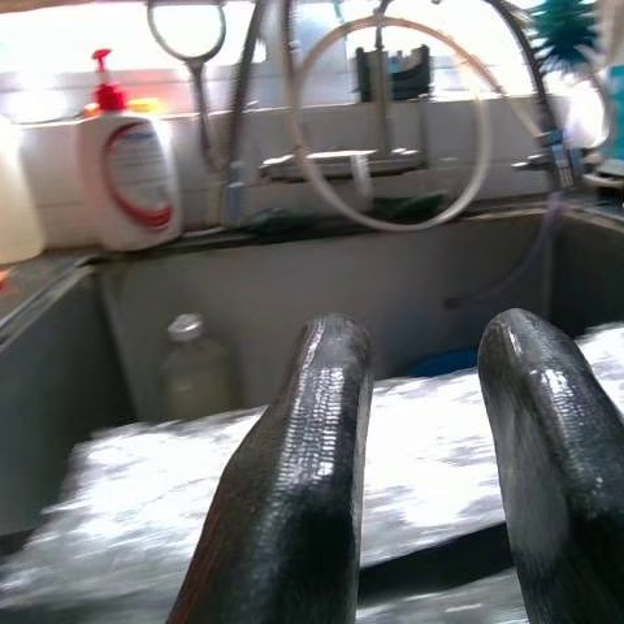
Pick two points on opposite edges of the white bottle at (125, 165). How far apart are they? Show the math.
Real span ≈ 18.9 cm
Edge pixels: (102, 50), (142, 248)
Apparent span = √((142 - 102)² + (248 - 50)²) = 202 px
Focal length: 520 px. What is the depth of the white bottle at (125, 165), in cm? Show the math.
Distance = focal length · real span / apparent span = 520 · 18.9 / 202 = 48.7 cm
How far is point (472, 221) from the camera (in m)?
0.605
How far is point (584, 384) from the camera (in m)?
0.071
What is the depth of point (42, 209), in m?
0.550
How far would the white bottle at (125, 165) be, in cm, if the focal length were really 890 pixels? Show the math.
Distance = focal length · real span / apparent span = 890 · 18.9 / 202 = 83.3 cm
